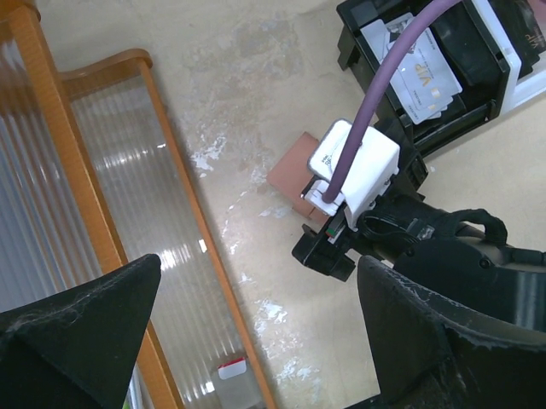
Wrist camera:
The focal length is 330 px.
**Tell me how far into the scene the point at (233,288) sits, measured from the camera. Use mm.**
413

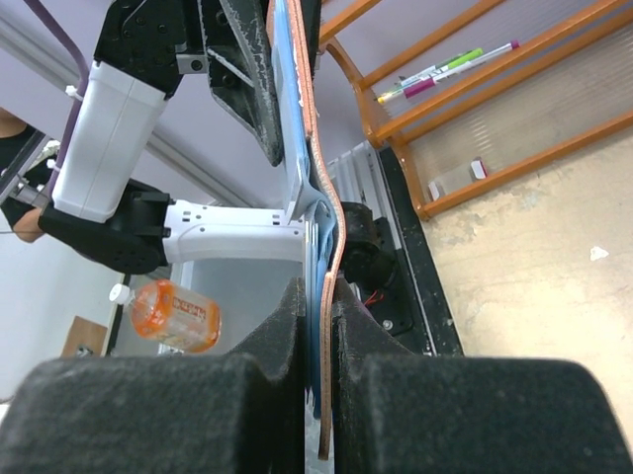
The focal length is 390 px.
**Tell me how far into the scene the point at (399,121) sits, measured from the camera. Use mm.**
493

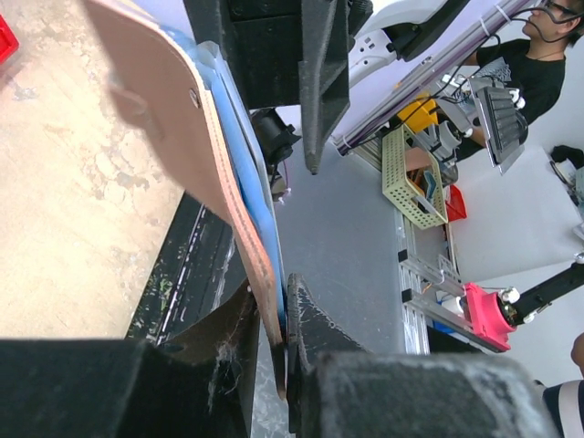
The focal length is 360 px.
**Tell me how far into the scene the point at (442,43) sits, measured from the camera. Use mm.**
744

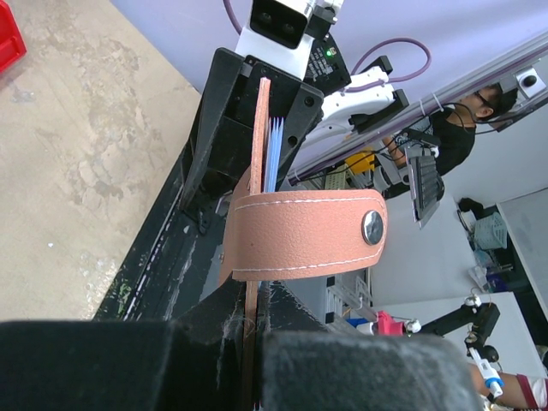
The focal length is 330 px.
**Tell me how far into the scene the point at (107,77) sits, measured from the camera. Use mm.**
626

